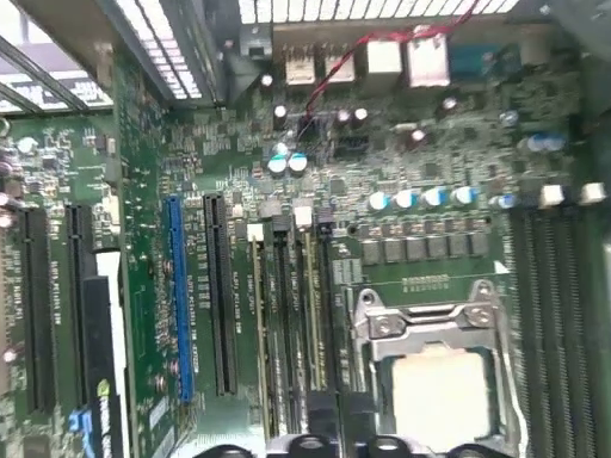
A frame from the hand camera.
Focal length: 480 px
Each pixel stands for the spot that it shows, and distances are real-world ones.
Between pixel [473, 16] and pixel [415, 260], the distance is 10.8 centimetres.
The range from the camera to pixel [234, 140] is 22.3 centimetres.
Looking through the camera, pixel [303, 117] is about 22.2 centimetres away.
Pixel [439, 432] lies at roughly 21.3 centimetres from the camera.
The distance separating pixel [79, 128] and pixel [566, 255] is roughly 23.9 centimetres.
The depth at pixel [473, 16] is 19.6 centimetres.
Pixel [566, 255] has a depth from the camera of 22.7 centimetres.
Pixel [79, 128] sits 22.0 centimetres from the camera.
